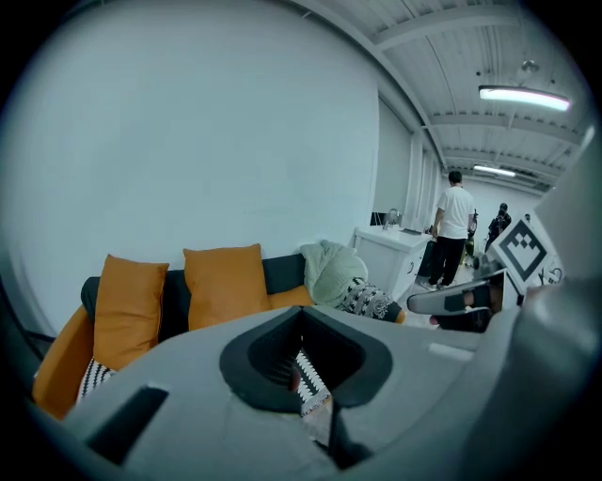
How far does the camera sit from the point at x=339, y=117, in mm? ~847 millimetres
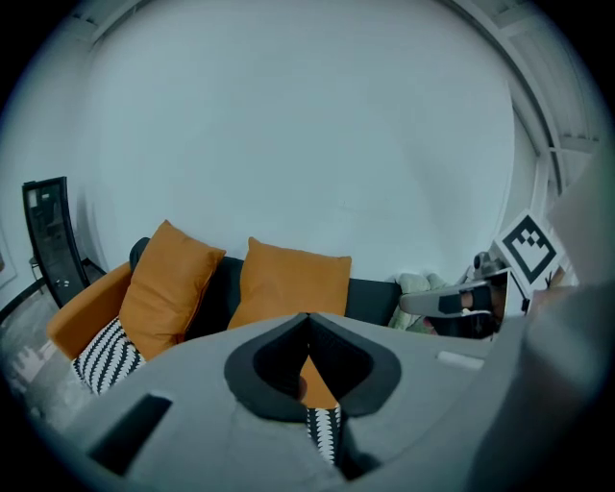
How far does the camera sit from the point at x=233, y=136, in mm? ~408 millimetres
